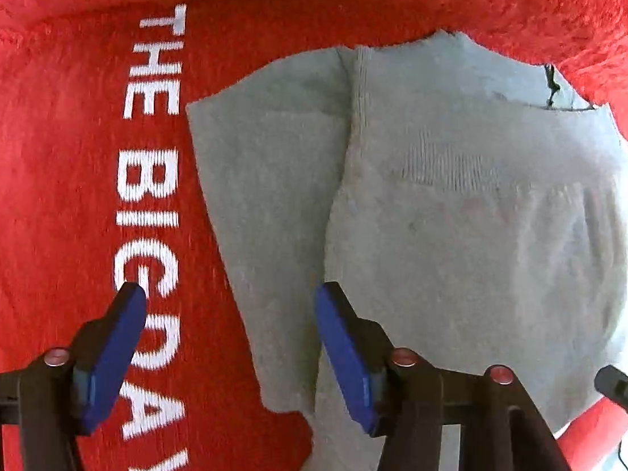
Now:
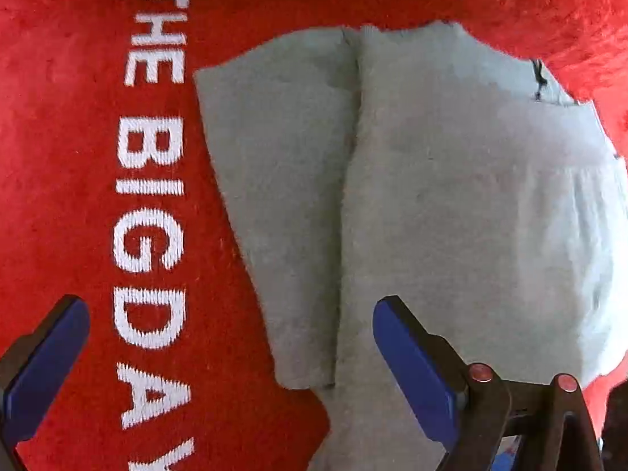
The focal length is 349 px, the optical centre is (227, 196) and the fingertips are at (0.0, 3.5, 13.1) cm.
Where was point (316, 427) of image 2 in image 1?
[302, 447]
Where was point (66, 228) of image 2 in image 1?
[71, 256]
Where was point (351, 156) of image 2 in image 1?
[339, 184]
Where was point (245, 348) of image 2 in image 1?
[234, 371]
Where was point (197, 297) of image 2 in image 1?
[190, 322]
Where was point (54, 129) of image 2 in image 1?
[59, 161]
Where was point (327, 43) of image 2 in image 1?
[319, 67]
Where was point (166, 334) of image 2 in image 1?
[162, 355]
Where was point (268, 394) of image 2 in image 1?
[256, 414]
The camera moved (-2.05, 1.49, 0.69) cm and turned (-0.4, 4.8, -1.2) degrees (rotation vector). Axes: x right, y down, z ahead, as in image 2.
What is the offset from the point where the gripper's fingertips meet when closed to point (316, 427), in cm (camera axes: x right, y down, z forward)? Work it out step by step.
In image 1: (302, 447)
Lens distortion: significant, but it mostly cancels in the depth
Corrected for the turn = (302, 447) rotated by (0.4, -4.8, 1.2) degrees = (266, 441)
Shift in x = 266 − 316 = -50 px
Pixels from centre = 266 − 227 = 39 px
Depth = (focal length × move right − pixels from centre × move ahead) / shift = (349 × (-2.05) − 39 × 0.69) / (-50) = (-715.45 − 26.91) / (-50) = -742.36 / (-50) = 14.8 cm
Right of the camera ≈ 4.6 cm
Down from the camera ≈ 12.0 cm
Offset = (right, down, depth) − fingertips = (4.6, 12.0, 14.8) − (0.0, 3.5, 13.1) = (4.6, 8.5, 1.7) cm
If I closed now, would that point be between the fingertips? no
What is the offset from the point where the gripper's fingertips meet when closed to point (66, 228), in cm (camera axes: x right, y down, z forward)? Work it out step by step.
In image 1: (71, 256)
Lens distortion: significant, but it mostly cancels in the depth
Corrected for the turn = (71, 256) rotated by (0.4, -4.8, 1.2) degrees = (33, 252)
Shift in x = 33 − 66 = -33 px
Pixels from centre = 33 − 227 = -194 px
Depth = (focal length × move right − pixels from centre × move ahead) / shift = (349 × (-2.05) − (-194) × 0.69) / (-33) = (-715.45 − (-133.86)) / (-33) = -581.59 / (-33) = 17.6 cm
Right of the camera ≈ -8.8 cm
Down from the camera ≈ 1.8 cm
Offset = (right, down, depth) − fingertips = (-8.8, 1.8, 17.6) − (0.0, 3.5, 13.1) = (-8.8, -1.7, 4.5) cm
If I closed now, would that point be between the fingertips? no
